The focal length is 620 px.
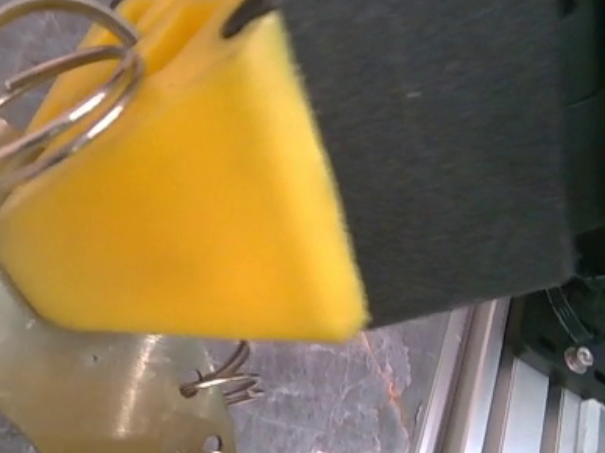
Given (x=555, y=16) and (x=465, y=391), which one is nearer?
(x=555, y=16)

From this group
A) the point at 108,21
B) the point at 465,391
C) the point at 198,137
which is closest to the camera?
the point at 198,137

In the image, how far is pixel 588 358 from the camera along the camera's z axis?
31.9 centimetres

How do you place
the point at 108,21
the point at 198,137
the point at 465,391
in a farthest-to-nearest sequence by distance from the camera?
the point at 465,391
the point at 108,21
the point at 198,137

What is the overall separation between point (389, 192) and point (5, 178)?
0.131 ft

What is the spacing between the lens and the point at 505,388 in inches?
11.95

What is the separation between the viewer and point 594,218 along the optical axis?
9.2 cm

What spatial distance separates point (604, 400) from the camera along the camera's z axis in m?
0.32

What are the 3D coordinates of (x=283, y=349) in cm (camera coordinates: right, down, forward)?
(-0.8, 5.2, 25.7)

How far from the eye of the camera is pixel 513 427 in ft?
0.96

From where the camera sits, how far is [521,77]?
0.07 meters

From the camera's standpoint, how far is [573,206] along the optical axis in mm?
87

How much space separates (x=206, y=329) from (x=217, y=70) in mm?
29

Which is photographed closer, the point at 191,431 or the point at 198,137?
the point at 198,137

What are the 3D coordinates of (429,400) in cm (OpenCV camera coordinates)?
(5.7, 7.9, 27.8)

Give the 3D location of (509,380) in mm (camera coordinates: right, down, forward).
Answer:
(100, 76, 307)

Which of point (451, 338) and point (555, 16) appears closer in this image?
point (555, 16)

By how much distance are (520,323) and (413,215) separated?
0.28 m

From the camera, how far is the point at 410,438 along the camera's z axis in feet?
0.86

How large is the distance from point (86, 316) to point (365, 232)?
3.2 centimetres

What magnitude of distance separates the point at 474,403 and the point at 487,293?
0.23m

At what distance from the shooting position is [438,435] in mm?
271
